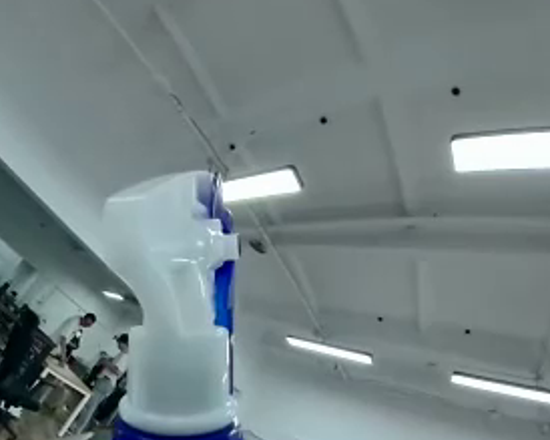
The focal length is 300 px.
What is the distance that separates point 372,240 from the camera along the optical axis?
119.30 inches

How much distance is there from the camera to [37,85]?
100.72 inches

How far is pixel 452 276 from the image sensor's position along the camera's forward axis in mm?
2976

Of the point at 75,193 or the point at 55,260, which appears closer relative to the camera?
the point at 75,193

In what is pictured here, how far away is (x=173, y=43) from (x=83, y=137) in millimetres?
1459

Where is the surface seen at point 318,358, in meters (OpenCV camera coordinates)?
(0.799, 2.212, 4.767)

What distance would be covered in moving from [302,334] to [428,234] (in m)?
2.653

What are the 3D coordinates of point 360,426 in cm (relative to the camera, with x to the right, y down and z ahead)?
(141.3, 285.1, 386.6)

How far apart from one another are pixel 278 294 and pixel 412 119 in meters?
2.972

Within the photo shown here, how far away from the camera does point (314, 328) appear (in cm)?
445.3

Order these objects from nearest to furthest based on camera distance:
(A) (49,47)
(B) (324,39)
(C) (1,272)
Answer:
1. (B) (324,39)
2. (A) (49,47)
3. (C) (1,272)

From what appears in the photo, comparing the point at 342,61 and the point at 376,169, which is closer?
the point at 342,61

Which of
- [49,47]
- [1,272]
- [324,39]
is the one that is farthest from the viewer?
[1,272]

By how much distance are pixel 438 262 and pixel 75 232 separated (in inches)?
149.67

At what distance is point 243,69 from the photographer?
8.740 feet

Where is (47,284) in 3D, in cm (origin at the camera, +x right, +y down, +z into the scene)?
(-417.0, 106.5, 445.1)

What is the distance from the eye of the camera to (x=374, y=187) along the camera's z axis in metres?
2.902

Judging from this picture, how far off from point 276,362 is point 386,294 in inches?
103.50

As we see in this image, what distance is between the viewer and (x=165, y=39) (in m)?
2.652

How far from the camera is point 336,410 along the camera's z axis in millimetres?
4158

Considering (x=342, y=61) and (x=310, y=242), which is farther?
(x=310, y=242)

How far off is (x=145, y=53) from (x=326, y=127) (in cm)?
189.7

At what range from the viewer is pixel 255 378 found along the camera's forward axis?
500.9 centimetres
